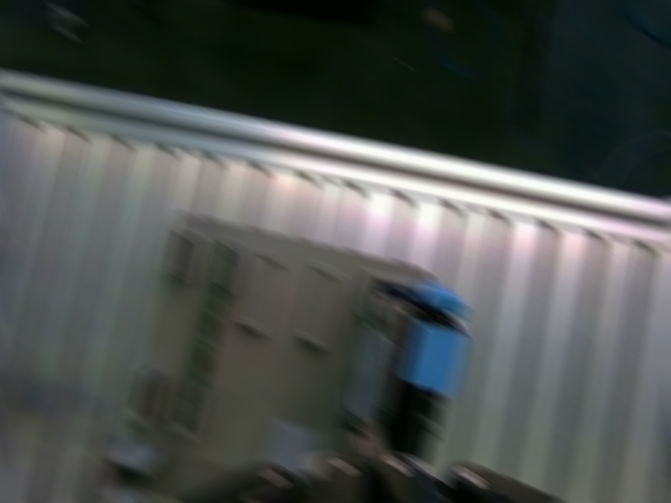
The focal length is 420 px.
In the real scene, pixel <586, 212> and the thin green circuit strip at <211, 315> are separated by 307 mm, point to point.
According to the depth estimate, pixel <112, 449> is 324 mm from the camera.
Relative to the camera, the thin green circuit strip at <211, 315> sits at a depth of 302 mm.
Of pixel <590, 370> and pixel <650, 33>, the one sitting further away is pixel <650, 33>.
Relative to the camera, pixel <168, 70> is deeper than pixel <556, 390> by 840 mm.
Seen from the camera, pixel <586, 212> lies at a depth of 335 mm.
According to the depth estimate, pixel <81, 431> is 325 mm from the camera.
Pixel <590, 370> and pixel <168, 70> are 1242 mm apart.
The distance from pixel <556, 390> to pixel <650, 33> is 1330 mm.
